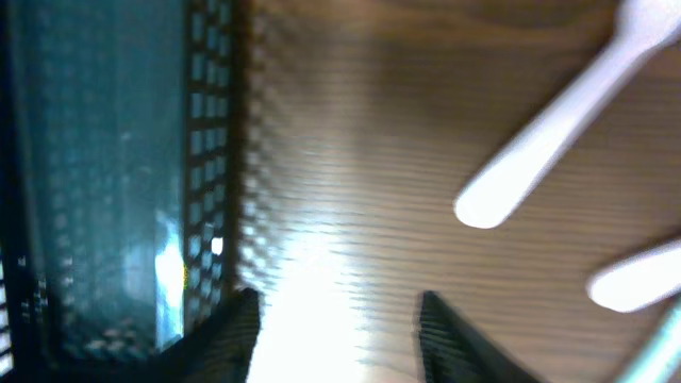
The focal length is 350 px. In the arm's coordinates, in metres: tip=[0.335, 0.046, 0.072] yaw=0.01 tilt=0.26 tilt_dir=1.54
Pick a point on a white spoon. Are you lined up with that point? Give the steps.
White spoon: at (649, 19)
Where the gripper would land: (336, 230)
Offset right in the image ≈ 0.137 m
Offset up in the image ≈ 0.100 m
Image right, in the arm's axes = (cos(yaw), sin(yaw)) = (cos(0.01), sin(0.01)) = (1.000, 0.010)
Image up, in the arm's axes = (-sin(yaw), cos(yaw)) = (-0.010, 1.000)
Move = offset right * image right + offset up * image up = 0.137 * (1.000, 0.010) + 0.100 * (-0.010, 1.000) = (0.136, 0.101) m
Target = tip + move = (0.335, 0.046) + (0.136, 0.101) = (0.471, 0.147) m
Length of the move = sqrt(0.136^2 + 0.101^2) = 0.169 m
Lined up (within 0.02 m)? 0.169 >= 0.02, so no
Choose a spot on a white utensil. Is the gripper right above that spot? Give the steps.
White utensil: at (640, 281)
Where the gripper would land: (336, 230)
Offset right in the image ≈ 0.156 m
Offset up in the image ≈ -0.025 m
Image right, in the arm's axes = (cos(yaw), sin(yaw)) = (cos(0.01), sin(0.01)) = (1.000, 0.010)
Image up, in the arm's axes = (-sin(yaw), cos(yaw)) = (-0.010, 1.000)
Move = offset right * image right + offset up * image up = 0.156 * (1.000, 0.010) + (-0.025) * (-0.010, 1.000) = (0.156, -0.023) m
Target = tip + move = (0.335, 0.046) + (0.156, -0.023) = (0.491, 0.023) m
Length of the move = sqrt(0.156^2 + (-0.023)^2) = 0.158 m
Lined up (within 0.02 m)? 0.158 >= 0.02, so no
